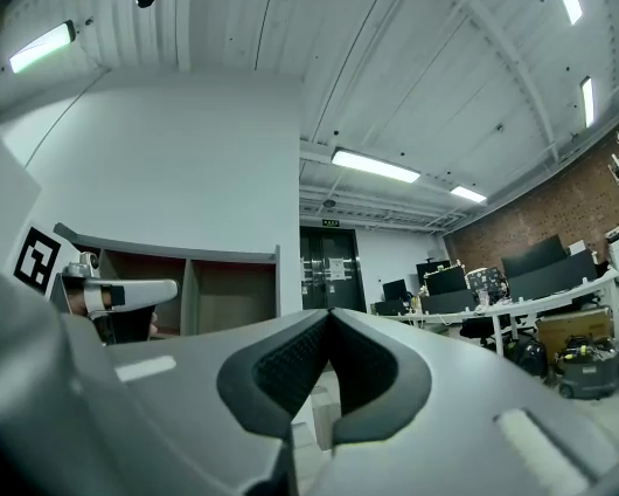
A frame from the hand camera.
Prompt: which one is more distant the point at (450, 77) or the point at (186, 249)
Response: point at (450, 77)

Prompt: Along the viewing direction, how far away is the point at (471, 260)? Measure in meters.
Response: 3.25

Prompt: Verify: the point at (408, 152) has smaller depth from the camera than the point at (359, 117). Yes or no?
Response: no

